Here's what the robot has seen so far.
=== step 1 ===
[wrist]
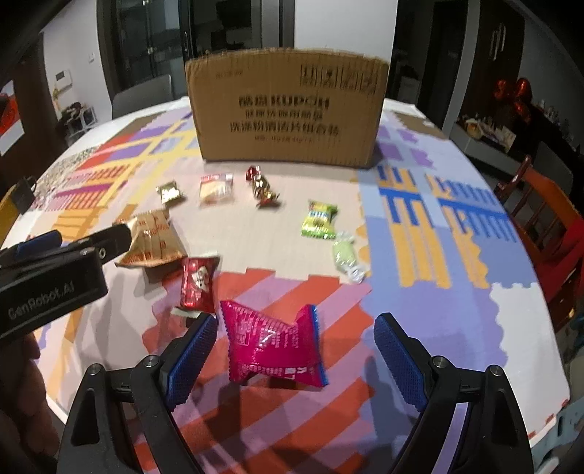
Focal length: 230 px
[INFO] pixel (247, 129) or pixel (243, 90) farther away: pixel (247, 129)
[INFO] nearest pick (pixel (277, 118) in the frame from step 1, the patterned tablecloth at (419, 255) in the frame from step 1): the patterned tablecloth at (419, 255) in the frame from step 1
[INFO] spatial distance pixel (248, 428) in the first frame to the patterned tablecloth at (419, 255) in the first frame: 208 millimetres
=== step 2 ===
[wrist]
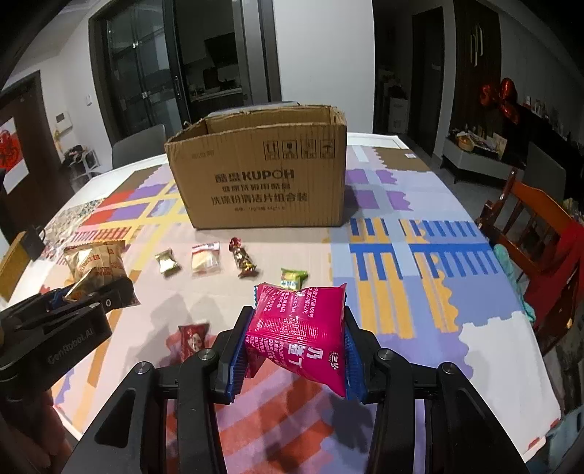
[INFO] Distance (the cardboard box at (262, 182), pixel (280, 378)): 222 millimetres
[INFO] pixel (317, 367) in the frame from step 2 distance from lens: 81 millimetres
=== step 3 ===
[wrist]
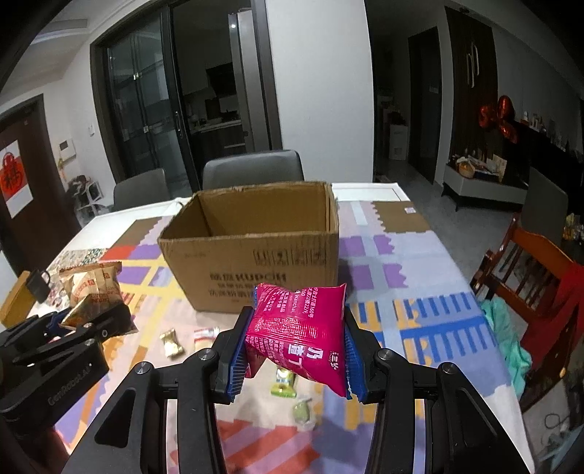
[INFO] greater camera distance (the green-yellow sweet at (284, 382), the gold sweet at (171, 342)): the gold sweet
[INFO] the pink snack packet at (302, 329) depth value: 91 millimetres
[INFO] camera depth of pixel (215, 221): 398 millimetres
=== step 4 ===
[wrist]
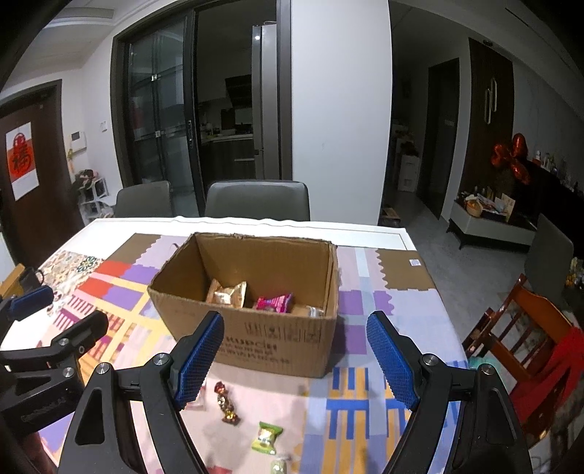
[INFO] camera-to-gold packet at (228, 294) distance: 371 millimetres
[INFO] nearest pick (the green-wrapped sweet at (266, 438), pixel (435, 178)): the green-wrapped sweet at (266, 438)
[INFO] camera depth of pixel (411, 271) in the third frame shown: 372 millimetres
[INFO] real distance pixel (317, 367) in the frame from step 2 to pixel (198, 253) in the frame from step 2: 257 millimetres
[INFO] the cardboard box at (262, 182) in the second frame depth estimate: 271 millimetres
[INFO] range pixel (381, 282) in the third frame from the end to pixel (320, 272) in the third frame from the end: 74 millimetres
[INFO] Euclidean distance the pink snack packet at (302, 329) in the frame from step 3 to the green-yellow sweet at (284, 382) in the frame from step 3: 194 millimetres
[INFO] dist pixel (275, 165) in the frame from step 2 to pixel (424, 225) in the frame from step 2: 244 millimetres
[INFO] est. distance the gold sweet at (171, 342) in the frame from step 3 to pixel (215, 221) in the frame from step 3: 229 millimetres
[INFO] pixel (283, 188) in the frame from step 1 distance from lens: 250 millimetres
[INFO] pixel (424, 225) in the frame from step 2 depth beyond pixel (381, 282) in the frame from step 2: 64 millimetres
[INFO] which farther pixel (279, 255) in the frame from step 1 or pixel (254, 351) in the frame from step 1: pixel (279, 255) in the frame from step 1
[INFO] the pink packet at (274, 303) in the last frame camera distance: 372 millimetres
